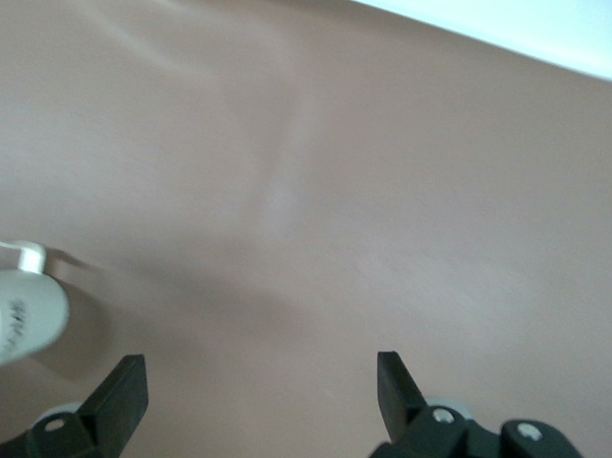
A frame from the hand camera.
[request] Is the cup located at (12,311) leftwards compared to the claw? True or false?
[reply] true
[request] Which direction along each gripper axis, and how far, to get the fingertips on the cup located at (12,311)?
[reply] left by 20.2 cm, then down by 3.0 cm, then forward by 13.8 cm
